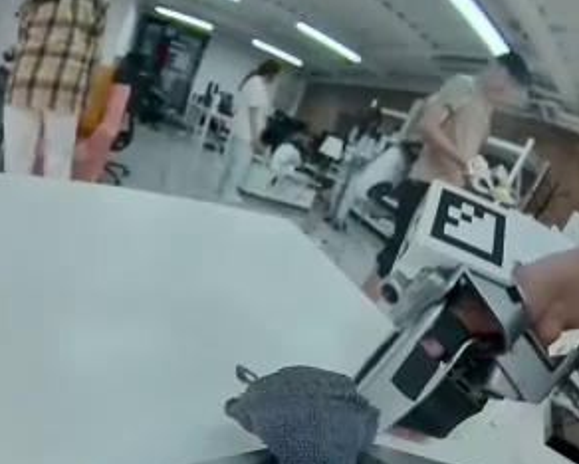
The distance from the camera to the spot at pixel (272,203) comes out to 4.08m.
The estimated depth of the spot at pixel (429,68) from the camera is 4.45m.
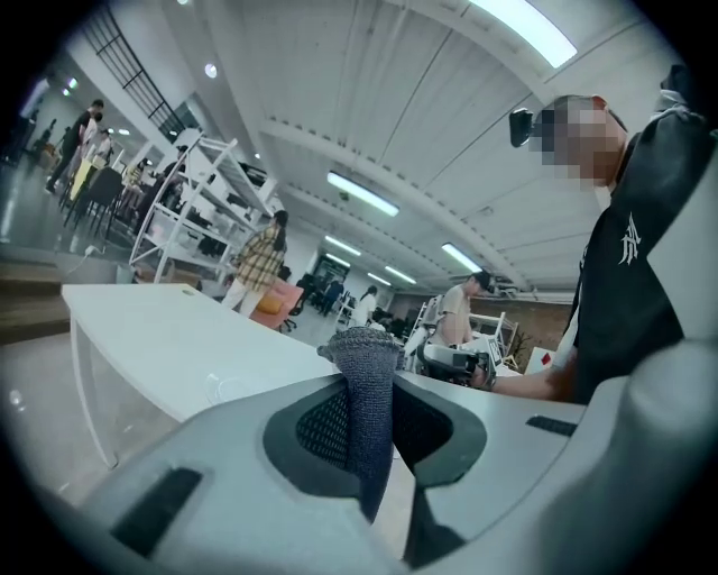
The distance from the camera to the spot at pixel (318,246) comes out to 5.73m.
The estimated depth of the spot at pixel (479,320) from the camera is 3.63m.
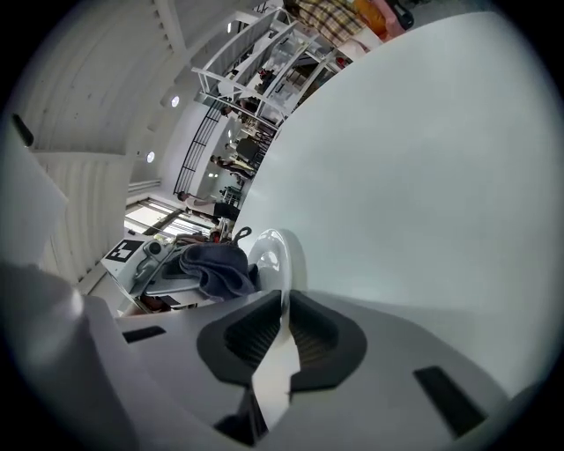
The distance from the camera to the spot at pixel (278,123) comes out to 1.91m.
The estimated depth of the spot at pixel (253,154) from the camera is 2.78m.
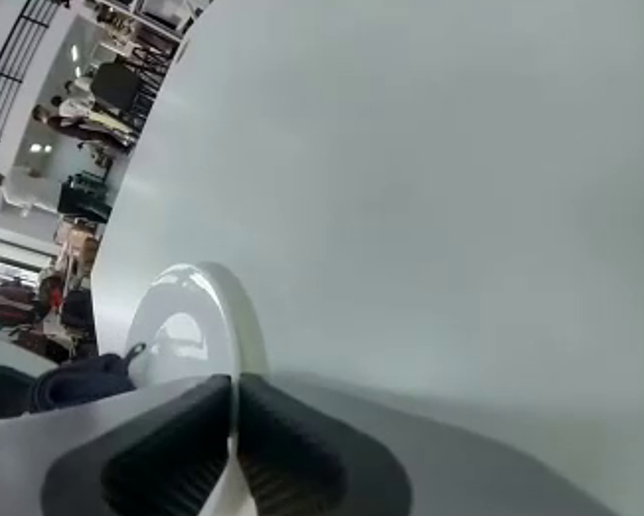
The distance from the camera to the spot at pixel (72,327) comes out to 1.88m.
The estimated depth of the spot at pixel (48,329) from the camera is 1.95m.
